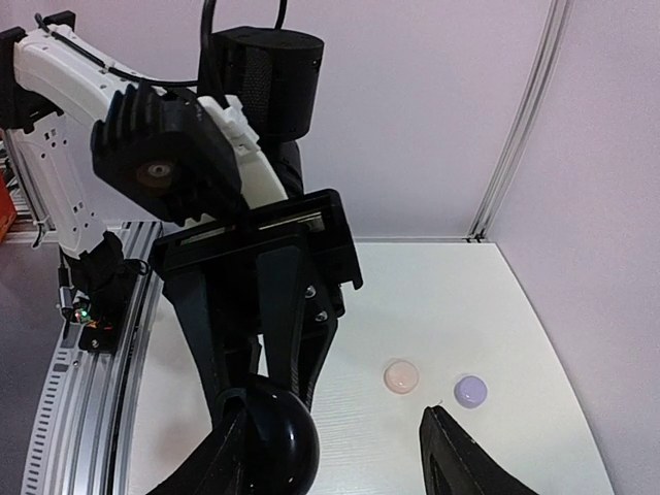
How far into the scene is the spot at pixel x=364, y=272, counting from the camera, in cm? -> 65.0 cm
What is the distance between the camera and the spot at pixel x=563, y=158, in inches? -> 20.8 in
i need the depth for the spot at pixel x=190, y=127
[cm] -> 9.0 cm
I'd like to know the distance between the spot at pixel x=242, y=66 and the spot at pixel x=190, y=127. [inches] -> 4.0 in
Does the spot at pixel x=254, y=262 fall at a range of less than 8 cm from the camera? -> nope
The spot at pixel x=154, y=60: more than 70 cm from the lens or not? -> nope
